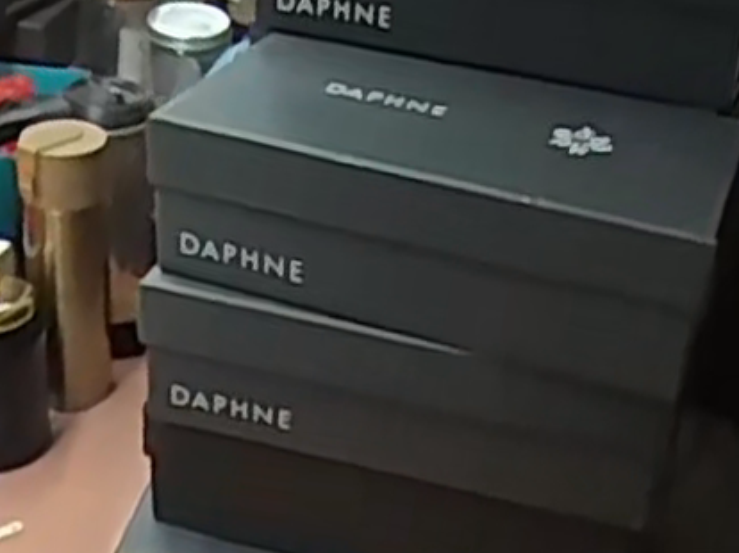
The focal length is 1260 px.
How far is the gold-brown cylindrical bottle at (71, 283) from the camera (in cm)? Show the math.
Edges: (60, 119), (69, 412)
Actual span ≈ 23.2 cm
Span in the image = √((69 - 60)² + (412 - 119)²) = 293 px
Depth = focal length × actual span / span in the image = 1260 × 23.2 / 293 = 99.8 cm
